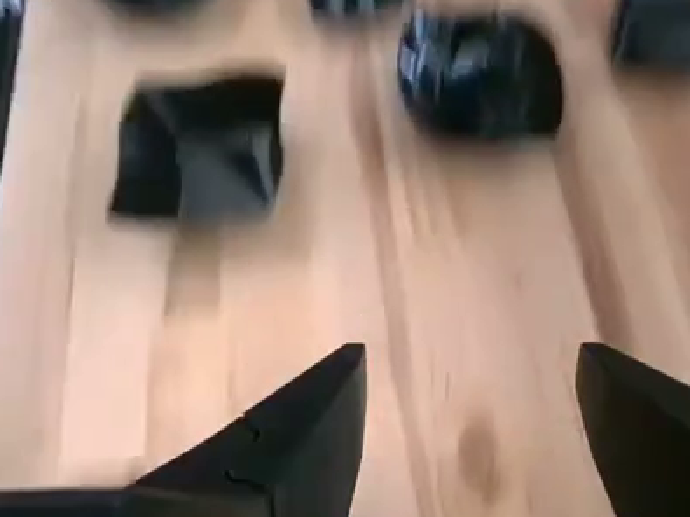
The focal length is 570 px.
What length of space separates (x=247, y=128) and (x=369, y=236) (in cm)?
8.0

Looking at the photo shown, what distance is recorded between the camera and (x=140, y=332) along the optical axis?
307 mm

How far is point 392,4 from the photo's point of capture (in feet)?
1.142

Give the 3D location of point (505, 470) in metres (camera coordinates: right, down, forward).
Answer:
(0.070, 0.093, 0.238)

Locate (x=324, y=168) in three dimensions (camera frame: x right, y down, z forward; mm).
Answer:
(-10, -49, 317)

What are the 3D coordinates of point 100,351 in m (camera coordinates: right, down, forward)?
(-0.123, 0.048, 0.308)

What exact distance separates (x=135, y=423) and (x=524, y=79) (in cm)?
25.7

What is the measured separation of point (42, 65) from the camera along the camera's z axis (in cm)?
39.8

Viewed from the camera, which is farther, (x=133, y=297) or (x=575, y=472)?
(x=133, y=297)

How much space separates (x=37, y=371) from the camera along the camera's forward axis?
31.2 cm

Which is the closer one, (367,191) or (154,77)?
(367,191)

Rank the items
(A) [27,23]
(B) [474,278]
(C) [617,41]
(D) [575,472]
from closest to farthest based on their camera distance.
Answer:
(D) [575,472] < (B) [474,278] < (C) [617,41] < (A) [27,23]

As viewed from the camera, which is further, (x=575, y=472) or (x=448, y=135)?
(x=448, y=135)

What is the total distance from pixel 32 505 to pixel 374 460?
231mm

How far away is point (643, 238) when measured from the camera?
25.9cm

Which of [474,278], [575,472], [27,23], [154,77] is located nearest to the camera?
[575,472]

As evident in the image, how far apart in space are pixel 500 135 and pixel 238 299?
15.8cm

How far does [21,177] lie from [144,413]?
17.3 centimetres

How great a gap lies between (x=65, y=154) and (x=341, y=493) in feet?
1.110

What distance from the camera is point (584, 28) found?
31.1cm

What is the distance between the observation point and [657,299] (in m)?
0.247

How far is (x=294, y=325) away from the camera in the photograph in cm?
28.7

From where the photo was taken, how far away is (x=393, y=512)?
0.244 metres
